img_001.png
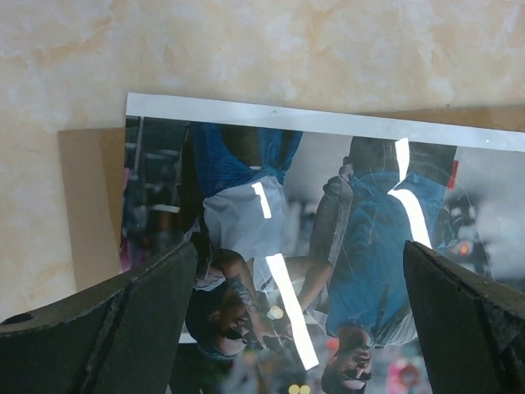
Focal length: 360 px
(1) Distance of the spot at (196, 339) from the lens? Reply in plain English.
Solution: Somewhere near 27.3 cm.
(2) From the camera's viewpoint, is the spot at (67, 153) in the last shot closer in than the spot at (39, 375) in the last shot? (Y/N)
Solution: N
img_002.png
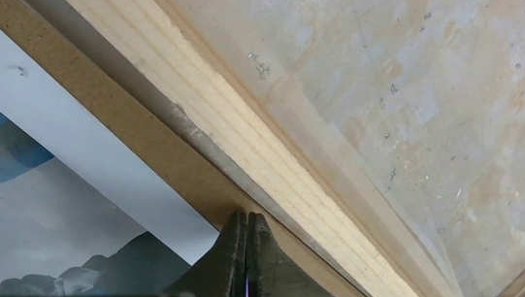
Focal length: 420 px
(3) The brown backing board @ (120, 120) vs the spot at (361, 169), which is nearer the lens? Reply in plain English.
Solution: The brown backing board @ (120, 120) is nearer.
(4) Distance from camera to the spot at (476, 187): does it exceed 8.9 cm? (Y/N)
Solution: Y
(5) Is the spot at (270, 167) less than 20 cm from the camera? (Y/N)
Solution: Y
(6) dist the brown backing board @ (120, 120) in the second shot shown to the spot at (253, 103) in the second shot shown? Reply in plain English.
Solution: About 4.4 cm, straight-line.
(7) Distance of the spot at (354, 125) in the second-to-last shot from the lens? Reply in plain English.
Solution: 27.4 cm or so.
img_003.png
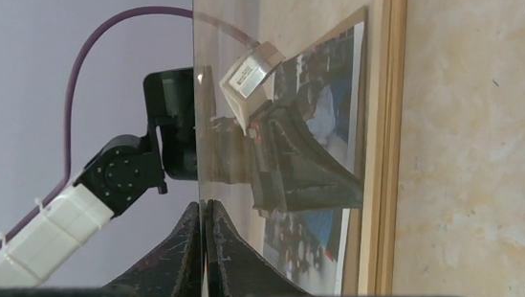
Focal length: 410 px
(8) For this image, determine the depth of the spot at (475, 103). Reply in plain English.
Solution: Its depth is about 29.5 cm.
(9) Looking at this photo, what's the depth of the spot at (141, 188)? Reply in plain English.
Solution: Depth: 40.5 cm.
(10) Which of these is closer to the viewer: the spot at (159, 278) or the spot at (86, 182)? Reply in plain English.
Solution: That's the spot at (159, 278).
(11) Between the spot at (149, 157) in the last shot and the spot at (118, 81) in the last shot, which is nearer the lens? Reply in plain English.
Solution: The spot at (149, 157) in the last shot is nearer.
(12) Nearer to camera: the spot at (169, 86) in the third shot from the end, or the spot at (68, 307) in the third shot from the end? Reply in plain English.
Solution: Looks like the spot at (68, 307) in the third shot from the end.
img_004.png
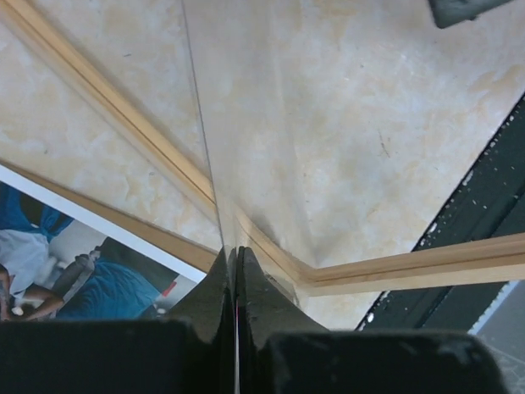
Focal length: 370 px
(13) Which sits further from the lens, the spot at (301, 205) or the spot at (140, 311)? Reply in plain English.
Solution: I'd go with the spot at (301, 205).
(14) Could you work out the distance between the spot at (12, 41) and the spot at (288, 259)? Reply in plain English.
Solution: They're about 34.5 cm apart.
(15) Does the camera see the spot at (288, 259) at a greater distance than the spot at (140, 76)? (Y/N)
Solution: Y
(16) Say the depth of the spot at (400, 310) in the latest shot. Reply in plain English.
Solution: About 44.2 cm from the camera.
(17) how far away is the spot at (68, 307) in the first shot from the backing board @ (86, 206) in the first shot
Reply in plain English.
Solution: Just about 19.8 cm.
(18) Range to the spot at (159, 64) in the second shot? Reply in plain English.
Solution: Close to 11.7 cm.
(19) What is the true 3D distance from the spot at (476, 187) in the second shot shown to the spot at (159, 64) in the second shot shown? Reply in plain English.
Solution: Around 16.7 cm, point to point.
